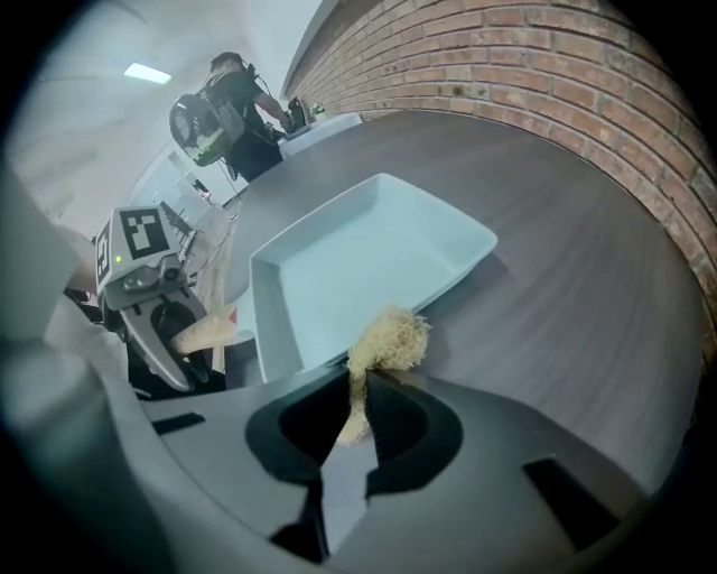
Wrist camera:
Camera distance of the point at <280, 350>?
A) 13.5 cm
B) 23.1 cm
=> A) 13.5 cm
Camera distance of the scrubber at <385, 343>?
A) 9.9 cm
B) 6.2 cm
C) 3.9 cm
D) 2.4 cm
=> A) 9.9 cm
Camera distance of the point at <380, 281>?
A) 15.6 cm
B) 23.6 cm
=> A) 15.6 cm
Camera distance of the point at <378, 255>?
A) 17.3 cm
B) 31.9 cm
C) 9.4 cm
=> A) 17.3 cm
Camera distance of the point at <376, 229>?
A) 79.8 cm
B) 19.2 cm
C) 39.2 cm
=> B) 19.2 cm
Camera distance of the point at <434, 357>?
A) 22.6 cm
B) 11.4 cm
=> B) 11.4 cm
